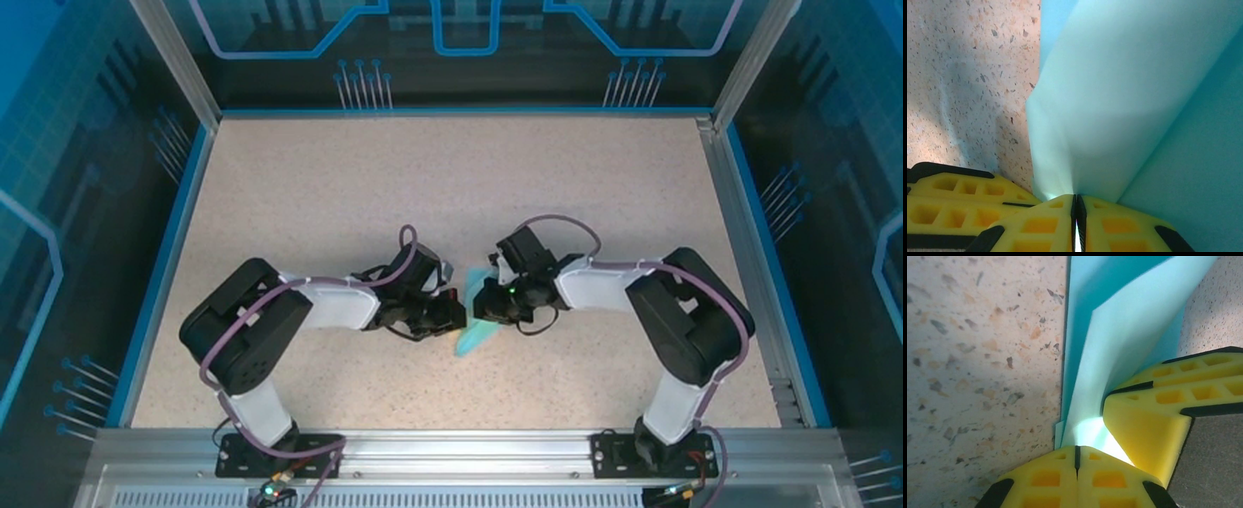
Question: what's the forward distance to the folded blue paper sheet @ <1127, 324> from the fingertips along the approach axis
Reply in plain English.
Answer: About 1.5 cm.

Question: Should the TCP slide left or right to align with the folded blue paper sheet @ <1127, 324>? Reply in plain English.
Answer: Going by the photo, right.

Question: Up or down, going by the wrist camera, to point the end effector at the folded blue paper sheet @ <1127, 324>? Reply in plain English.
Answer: Up, in the camera frame.

